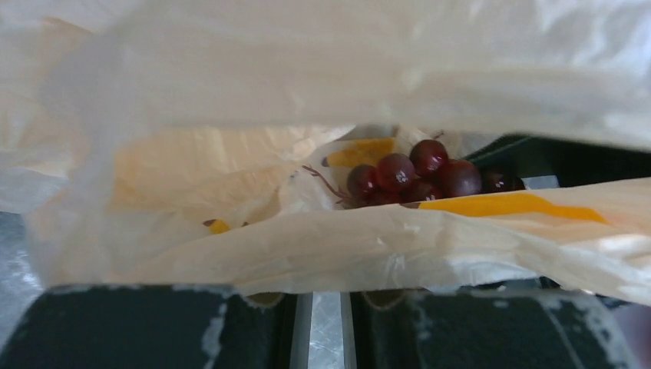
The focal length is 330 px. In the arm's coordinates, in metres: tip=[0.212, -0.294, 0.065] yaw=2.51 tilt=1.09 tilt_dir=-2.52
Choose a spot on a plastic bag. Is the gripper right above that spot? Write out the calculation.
Plastic bag: pixel (141, 108)
Where the gripper would land: (326, 226)
Error right in the image ≈ -0.075 m
Error up in the image ≈ 0.059 m
Image right, in the arm's axes = (cos(yaw), sin(yaw)) = (cos(2.51), sin(2.51)) = (-0.807, 0.590)
Image up, in the arm's axes = (-sin(yaw), cos(yaw)) = (-0.590, -0.807)
Move = error right · image right + error up · image up = -0.075 · (-0.807, 0.590) + 0.059 · (-0.590, -0.807) = (0.026, -0.092) m
New position = tip + move = (0.212, -0.294) + (0.026, -0.092) = (0.238, -0.386) m
Length of the move = √(0.026² + (-0.092)²) = 0.096 m
Lined up (within 0.02 m)? 0.096 ≥ 0.02, so no
